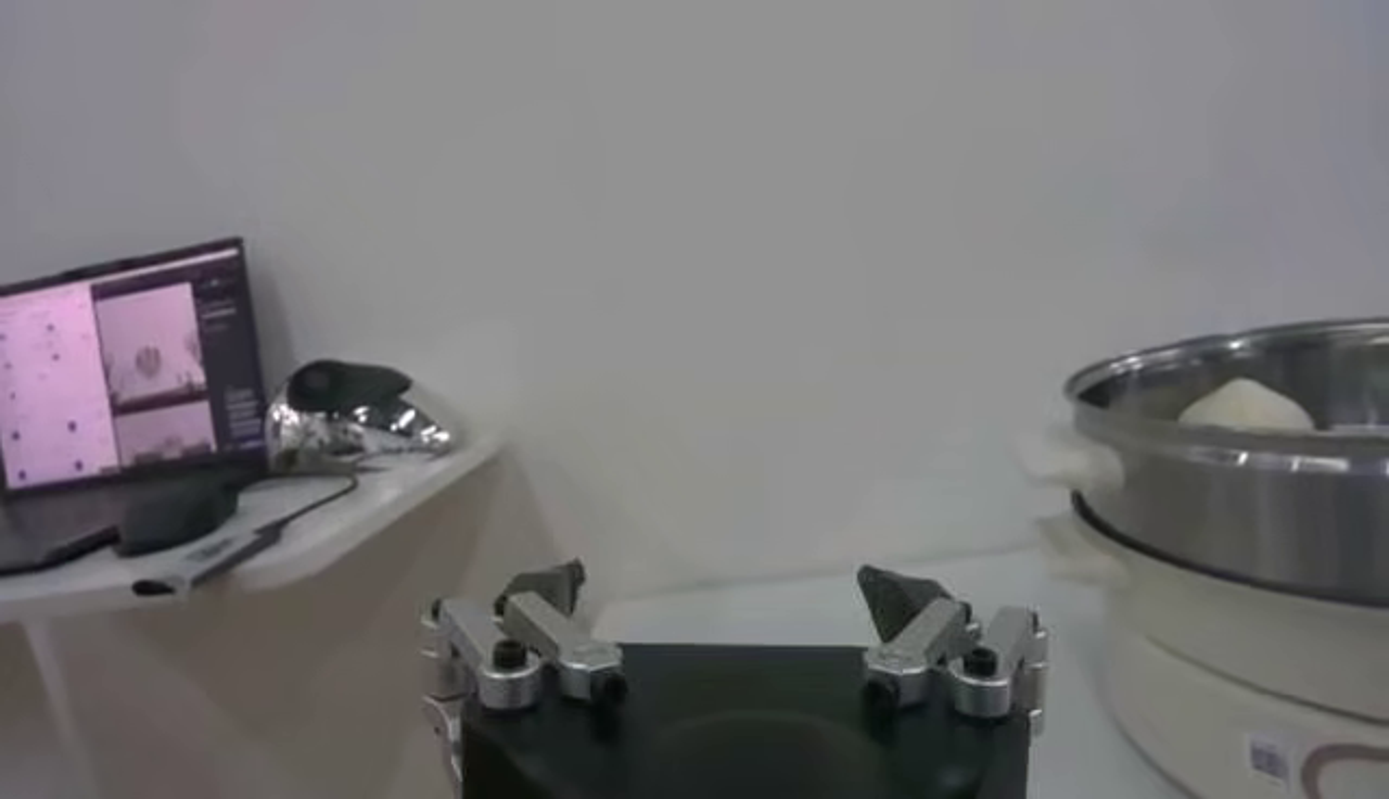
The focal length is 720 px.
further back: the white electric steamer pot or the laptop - The laptop
